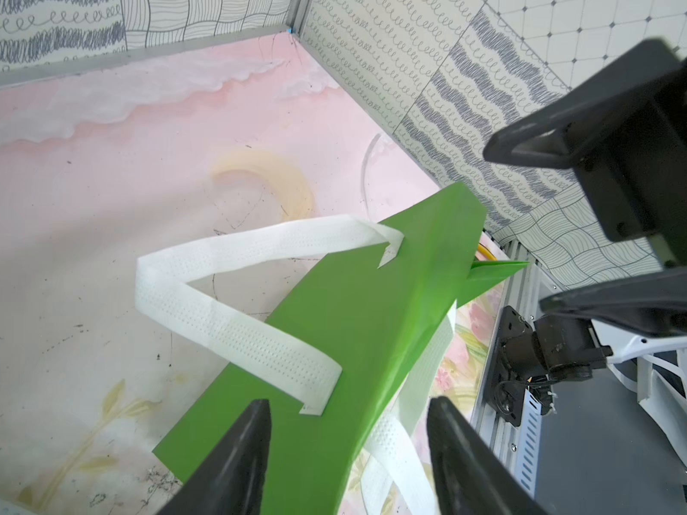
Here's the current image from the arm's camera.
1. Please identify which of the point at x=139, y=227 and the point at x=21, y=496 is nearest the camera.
the point at x=21, y=496
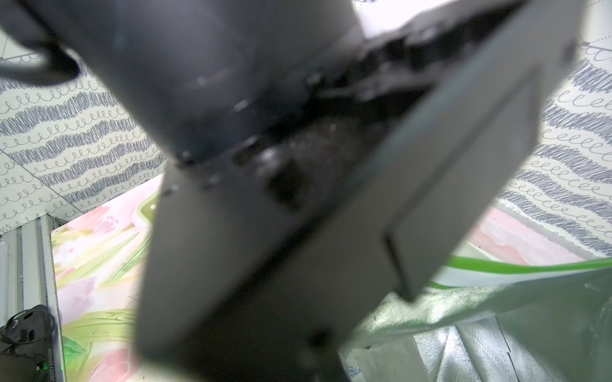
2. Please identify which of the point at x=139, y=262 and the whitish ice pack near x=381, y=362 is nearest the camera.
the whitish ice pack near x=381, y=362
